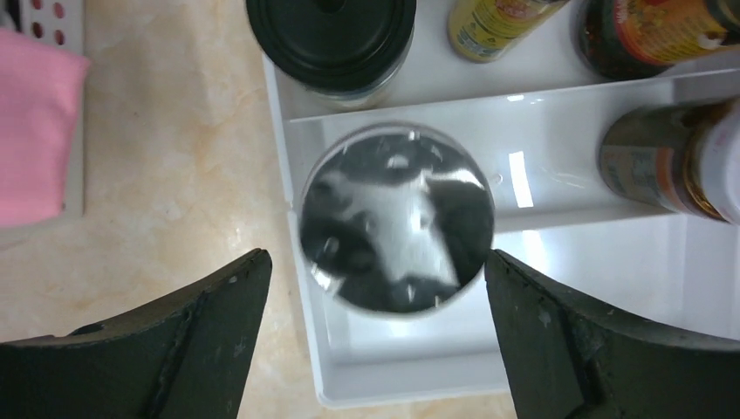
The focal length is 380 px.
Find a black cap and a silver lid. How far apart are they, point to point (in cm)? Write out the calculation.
Black cap: pixel (330, 30), depth ≈ 13.3 cm
Silver lid: pixel (397, 218), depth ≈ 10.5 cm
Gap across the image ≈ 7.0 cm
Depth gap = 13.3 - 10.5 = 2.8 cm
Distance = sqrt(gap across the image^2 + depth gap^2) = sqrt(7.0^2 + 2.8^2) = 7.5 cm
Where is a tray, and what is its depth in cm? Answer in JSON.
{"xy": [558, 183], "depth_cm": 25.5}
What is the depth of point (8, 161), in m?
0.16
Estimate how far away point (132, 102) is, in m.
0.25
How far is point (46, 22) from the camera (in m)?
0.21
